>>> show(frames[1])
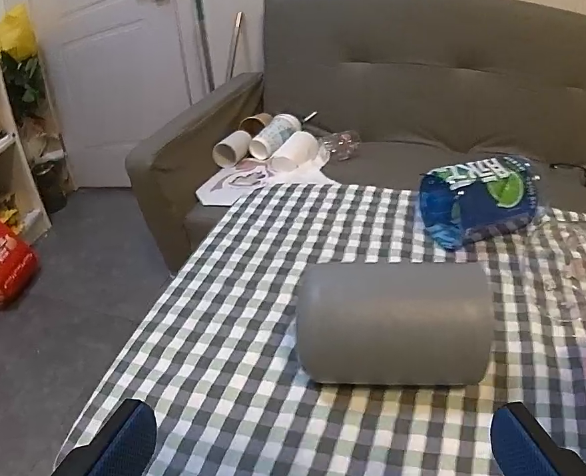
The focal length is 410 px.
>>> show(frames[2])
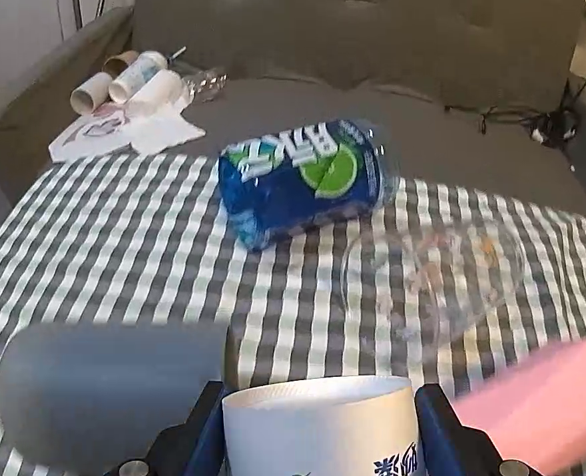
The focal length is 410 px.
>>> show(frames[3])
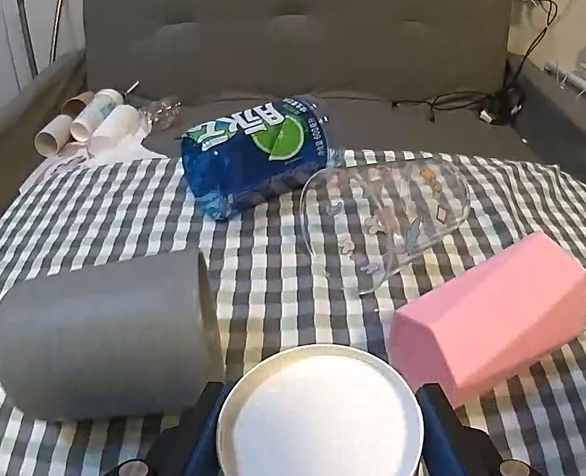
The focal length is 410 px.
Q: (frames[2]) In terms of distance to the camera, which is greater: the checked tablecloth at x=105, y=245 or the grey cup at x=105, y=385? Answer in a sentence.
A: The checked tablecloth sits farther back.
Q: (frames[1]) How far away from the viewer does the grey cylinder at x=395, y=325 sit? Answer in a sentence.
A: The grey cylinder at x=395, y=325 sits about 19.1 cm away.
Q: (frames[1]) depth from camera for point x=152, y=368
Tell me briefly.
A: Depth: 25.0 cm.
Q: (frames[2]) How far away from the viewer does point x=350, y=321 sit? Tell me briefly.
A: About 23.2 cm.
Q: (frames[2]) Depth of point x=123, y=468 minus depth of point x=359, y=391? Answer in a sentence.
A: I'd say -3.1 cm.
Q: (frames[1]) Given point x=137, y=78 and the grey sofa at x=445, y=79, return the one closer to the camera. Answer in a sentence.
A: The nearer one is the grey sofa at x=445, y=79.
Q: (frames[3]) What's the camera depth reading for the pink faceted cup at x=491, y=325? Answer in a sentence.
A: That's 15.4 cm.
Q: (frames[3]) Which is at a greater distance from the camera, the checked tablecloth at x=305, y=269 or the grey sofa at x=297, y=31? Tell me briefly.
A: Farther: the grey sofa
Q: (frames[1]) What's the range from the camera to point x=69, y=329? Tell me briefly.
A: Roughly 103.4 cm.
